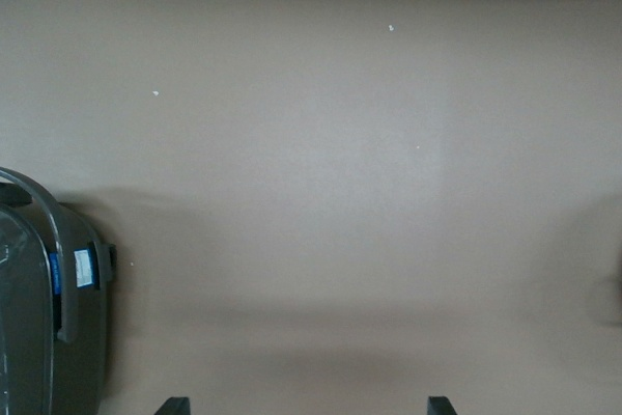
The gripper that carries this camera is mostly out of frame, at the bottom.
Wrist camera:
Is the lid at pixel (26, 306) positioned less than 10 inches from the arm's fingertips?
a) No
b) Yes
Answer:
a) No
